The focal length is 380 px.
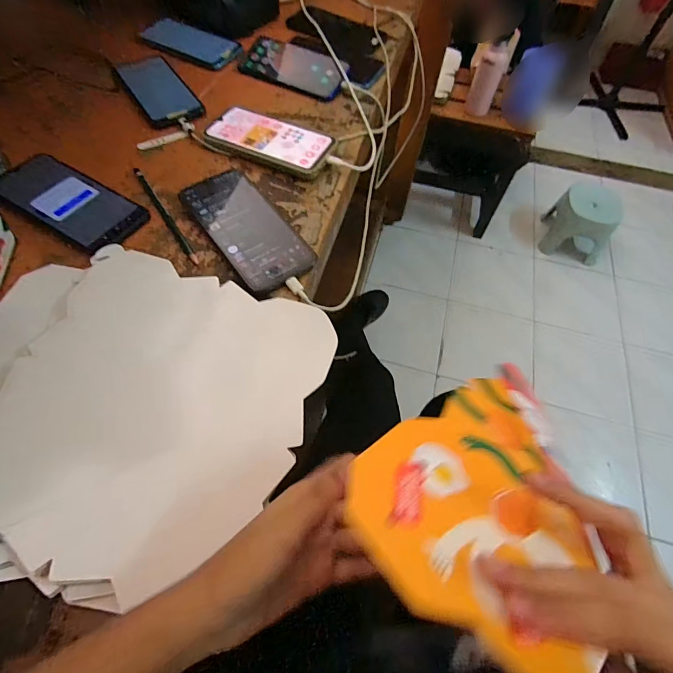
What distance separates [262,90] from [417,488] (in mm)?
582

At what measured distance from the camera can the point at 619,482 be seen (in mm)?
1113

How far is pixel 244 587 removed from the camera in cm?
19.7

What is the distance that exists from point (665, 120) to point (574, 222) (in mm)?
1302

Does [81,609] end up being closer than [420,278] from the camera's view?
Yes

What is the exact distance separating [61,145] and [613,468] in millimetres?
1464

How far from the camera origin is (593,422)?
1149 mm

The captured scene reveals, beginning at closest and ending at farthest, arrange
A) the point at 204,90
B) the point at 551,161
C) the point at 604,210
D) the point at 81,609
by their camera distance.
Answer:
the point at 81,609
the point at 204,90
the point at 604,210
the point at 551,161

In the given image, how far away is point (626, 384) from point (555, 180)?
0.949 meters

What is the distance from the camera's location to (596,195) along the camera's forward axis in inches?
56.05

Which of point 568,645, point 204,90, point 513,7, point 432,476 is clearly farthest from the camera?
point 513,7

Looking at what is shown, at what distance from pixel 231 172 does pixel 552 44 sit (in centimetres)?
237.0

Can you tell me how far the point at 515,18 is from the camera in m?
1.175

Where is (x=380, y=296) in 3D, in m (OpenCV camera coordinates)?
(0.128, -0.119, 1.105)

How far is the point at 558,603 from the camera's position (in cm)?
15.6

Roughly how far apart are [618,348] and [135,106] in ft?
4.894

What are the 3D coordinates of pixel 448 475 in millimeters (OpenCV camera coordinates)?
(60, 74, 205)

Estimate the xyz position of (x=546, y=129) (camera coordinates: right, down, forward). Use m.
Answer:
(1.221, -1.212, 2.154)

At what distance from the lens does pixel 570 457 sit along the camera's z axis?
113.4cm

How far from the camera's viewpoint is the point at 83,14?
81.3cm

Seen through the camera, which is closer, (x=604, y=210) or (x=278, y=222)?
(x=278, y=222)

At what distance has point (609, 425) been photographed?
3.778ft
